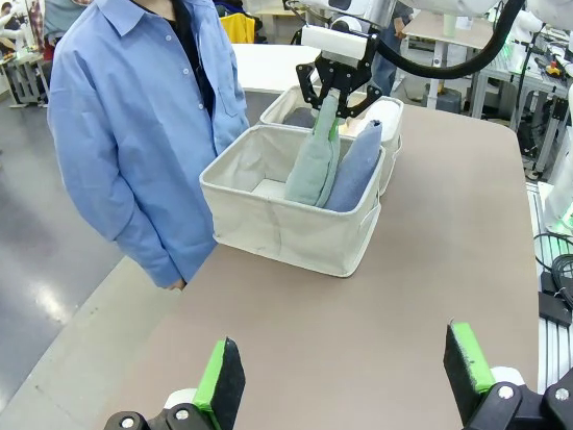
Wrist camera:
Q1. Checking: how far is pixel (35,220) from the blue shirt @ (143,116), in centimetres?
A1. 224.2 cm

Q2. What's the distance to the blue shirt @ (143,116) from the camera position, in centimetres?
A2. 66.3 cm

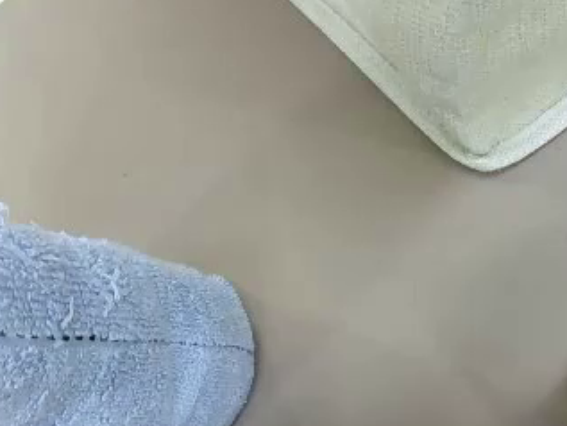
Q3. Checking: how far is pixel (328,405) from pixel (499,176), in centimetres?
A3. 11.1 cm

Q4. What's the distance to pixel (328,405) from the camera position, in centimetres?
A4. 24.3 cm

